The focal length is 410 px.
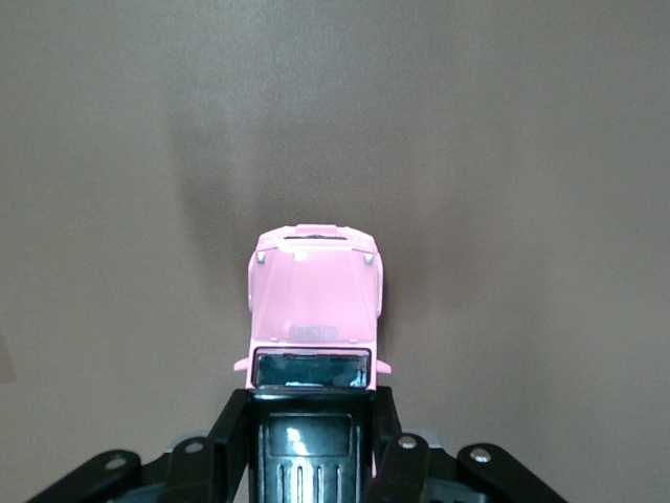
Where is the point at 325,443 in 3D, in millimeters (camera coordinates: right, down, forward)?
(-4, 60, 129)

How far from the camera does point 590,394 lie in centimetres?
17.7

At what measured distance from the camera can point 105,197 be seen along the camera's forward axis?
0.520 ft

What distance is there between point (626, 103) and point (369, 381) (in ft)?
0.477

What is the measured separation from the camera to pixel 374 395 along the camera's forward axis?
0.134 meters

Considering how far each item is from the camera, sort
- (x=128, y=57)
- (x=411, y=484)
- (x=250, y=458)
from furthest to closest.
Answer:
(x=128, y=57), (x=250, y=458), (x=411, y=484)

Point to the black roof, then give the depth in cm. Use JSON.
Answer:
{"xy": [310, 444], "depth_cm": 12.9}

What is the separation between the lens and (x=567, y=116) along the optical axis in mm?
157

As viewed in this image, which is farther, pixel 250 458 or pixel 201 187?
pixel 201 187

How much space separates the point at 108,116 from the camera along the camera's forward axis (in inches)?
6.04

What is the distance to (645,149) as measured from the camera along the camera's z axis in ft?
0.524

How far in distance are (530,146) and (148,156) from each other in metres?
0.149

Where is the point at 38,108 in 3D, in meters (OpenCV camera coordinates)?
(-0.114, -0.056, 0.153)

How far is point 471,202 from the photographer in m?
0.162

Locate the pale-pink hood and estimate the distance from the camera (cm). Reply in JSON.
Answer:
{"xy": [315, 300], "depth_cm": 13.8}

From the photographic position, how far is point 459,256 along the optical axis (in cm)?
16.5

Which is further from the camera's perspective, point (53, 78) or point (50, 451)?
point (50, 451)

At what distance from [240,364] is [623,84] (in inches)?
7.31

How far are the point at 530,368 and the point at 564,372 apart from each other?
0.016m
